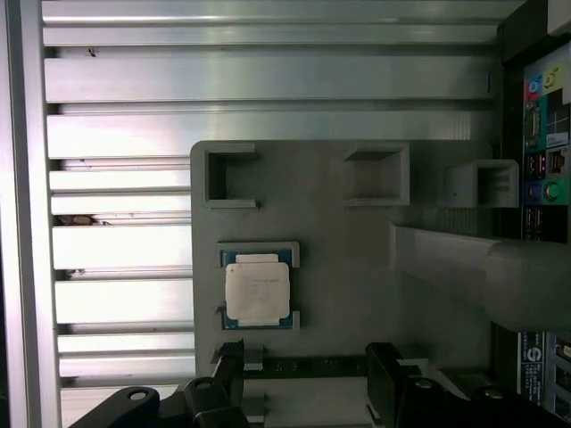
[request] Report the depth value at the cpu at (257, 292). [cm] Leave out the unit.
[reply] 23.7
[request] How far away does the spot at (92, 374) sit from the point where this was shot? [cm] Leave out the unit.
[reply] 25.9
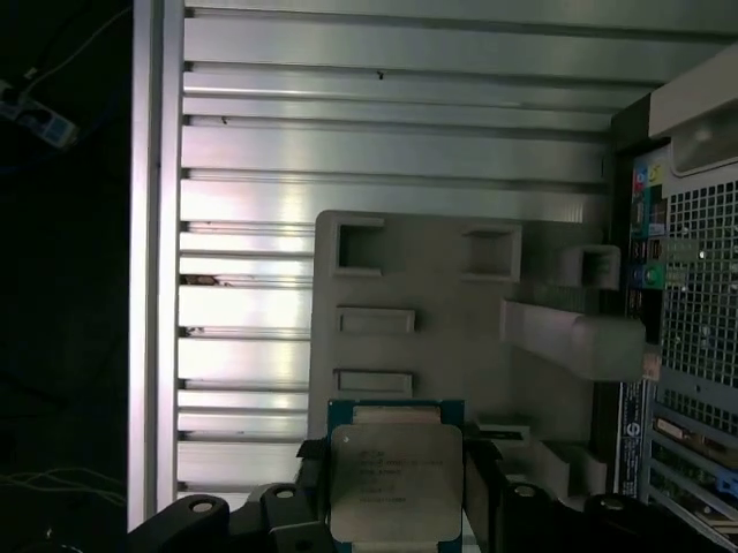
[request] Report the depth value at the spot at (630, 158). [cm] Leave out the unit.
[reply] 33.0
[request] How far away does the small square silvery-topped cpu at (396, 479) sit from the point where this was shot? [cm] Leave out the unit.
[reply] 14.1
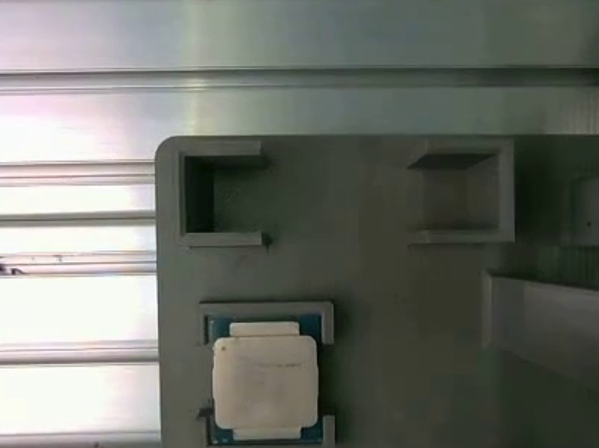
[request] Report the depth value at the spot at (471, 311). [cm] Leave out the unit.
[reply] 25.2
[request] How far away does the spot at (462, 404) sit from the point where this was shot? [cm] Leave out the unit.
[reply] 25.1
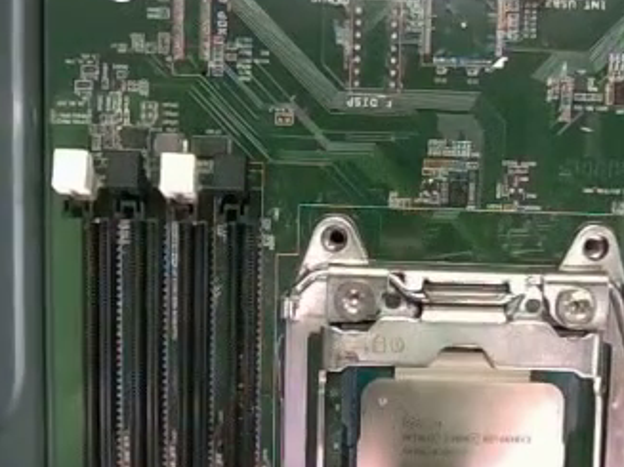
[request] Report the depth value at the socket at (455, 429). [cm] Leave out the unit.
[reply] 15.6
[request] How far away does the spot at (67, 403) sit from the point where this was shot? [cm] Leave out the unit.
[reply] 17.0
